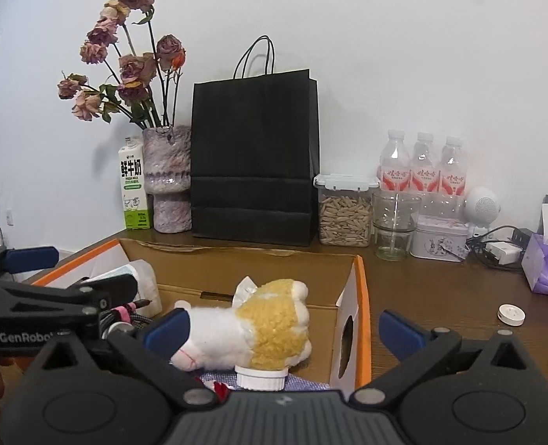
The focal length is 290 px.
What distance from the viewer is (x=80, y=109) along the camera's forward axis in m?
0.497

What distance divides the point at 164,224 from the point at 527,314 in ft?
2.338

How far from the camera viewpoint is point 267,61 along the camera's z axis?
23.07 inches

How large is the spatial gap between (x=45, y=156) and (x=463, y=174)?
138.3 centimetres

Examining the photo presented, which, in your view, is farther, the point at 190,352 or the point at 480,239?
the point at 480,239

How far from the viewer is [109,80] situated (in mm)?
720

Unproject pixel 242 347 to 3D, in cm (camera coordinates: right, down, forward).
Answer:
(-2.4, 9.2, 20.2)

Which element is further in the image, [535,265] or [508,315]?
[535,265]

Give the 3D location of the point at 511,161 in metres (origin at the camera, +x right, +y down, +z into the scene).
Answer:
(0.526, -0.147, 0.482)

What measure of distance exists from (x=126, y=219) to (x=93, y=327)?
0.660 meters

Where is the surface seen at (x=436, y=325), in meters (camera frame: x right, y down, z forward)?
(0.186, 0.116, 0.281)

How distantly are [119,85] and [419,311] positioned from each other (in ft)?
2.102

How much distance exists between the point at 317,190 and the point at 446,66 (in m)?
0.405

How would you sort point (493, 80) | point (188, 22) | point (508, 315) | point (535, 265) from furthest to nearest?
1. point (188, 22)
2. point (493, 80)
3. point (535, 265)
4. point (508, 315)

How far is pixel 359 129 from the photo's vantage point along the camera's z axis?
0.576 metres

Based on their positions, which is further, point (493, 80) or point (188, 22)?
point (188, 22)

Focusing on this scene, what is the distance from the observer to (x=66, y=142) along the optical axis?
0.836 m

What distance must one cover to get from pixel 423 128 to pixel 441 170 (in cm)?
9.9

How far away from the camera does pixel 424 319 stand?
0.295m

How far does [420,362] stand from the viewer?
2.52 inches

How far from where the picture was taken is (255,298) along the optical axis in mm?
234

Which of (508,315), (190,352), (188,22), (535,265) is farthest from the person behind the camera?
(188,22)

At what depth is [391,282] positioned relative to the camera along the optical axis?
39.3 cm
